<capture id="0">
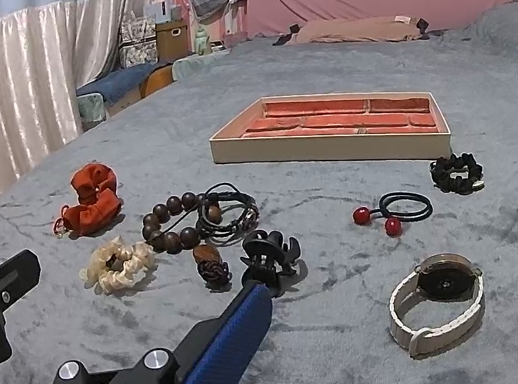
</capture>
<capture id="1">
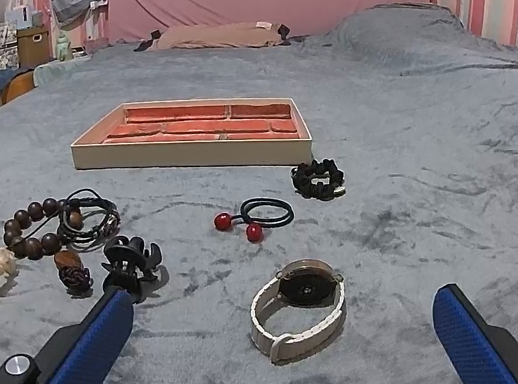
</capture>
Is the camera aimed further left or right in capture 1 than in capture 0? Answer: right
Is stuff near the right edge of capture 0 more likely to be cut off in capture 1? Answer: no
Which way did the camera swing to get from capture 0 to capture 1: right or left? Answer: right
